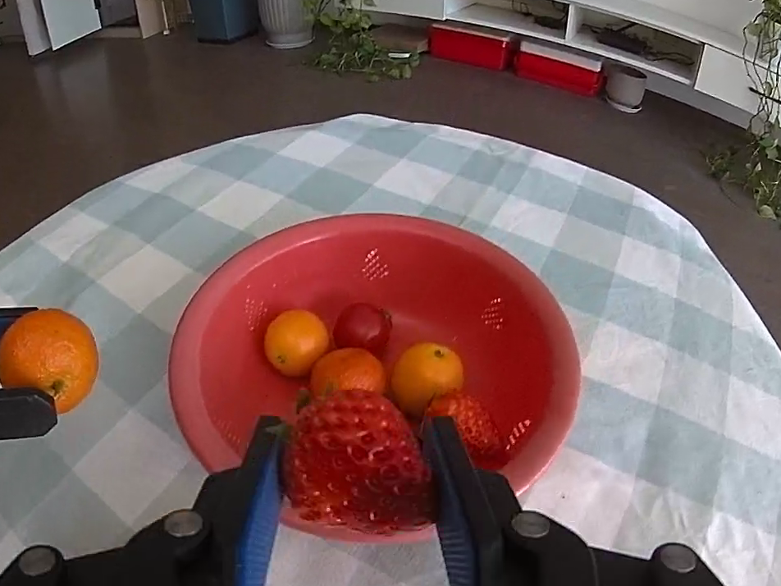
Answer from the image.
The breadth of the red fruit at (353, 464) is about 0.030 meters.
Checking the red bowl against the red fruit at (353, 464), the one with less depth is the red fruit.
